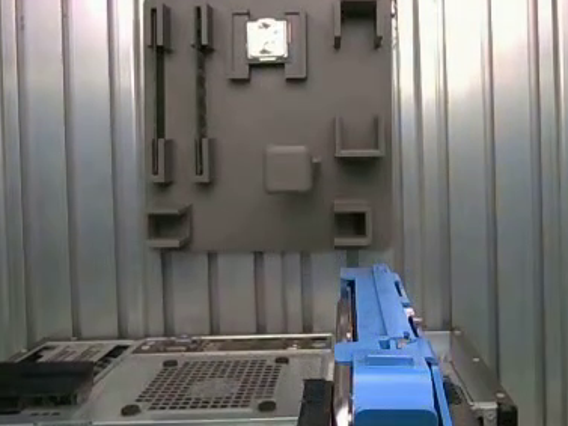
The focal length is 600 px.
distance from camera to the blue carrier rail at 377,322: 0.177 m
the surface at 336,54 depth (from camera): 0.488 m
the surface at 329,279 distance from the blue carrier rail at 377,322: 0.334 m
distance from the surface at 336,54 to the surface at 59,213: 0.273 m
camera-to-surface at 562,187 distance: 0.485 m
